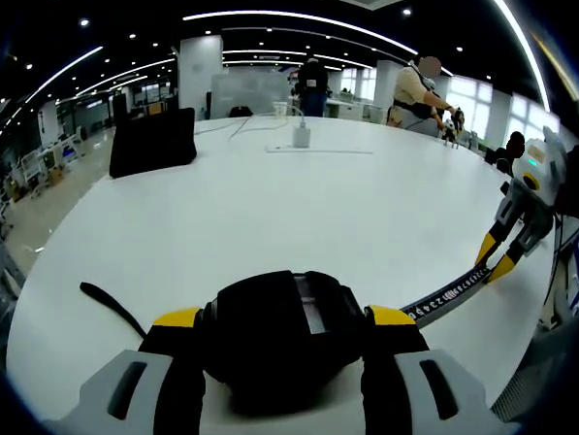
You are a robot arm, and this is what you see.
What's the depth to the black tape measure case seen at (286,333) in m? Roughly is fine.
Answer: Approx. 0.07 metres.
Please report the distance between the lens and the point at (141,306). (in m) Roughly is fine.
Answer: Approx. 0.14 metres.
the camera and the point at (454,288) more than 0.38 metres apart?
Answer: No.
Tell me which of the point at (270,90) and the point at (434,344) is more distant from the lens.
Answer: The point at (270,90).
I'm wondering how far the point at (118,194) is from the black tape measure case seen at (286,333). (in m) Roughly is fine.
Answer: Approx. 0.42 metres.
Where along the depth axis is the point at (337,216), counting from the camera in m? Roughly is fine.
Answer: Approx. 0.28 metres.
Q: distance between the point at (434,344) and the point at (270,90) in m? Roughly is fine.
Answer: Approx. 1.25 metres.
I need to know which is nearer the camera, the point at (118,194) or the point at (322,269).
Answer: The point at (322,269).
